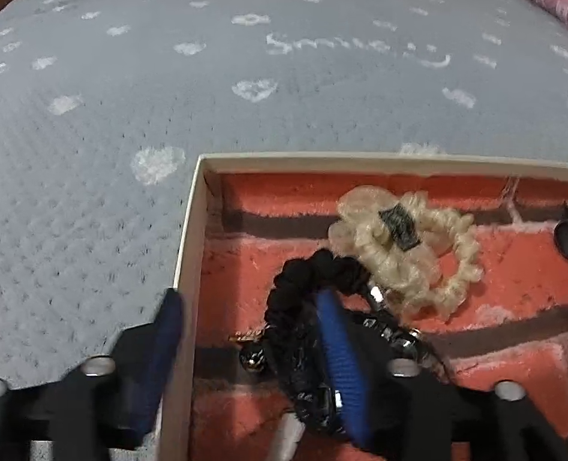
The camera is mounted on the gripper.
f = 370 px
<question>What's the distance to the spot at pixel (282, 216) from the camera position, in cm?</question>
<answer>about 21.2 cm</answer>
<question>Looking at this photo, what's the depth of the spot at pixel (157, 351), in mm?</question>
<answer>about 83 mm</answer>
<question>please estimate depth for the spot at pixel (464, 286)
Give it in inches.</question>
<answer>about 6.6 in</answer>
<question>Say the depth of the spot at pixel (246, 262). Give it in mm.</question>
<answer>about 191 mm</answer>
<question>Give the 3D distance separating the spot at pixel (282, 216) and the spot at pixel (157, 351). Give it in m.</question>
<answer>about 0.138 m</answer>
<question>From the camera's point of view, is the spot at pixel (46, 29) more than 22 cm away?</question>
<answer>yes</answer>
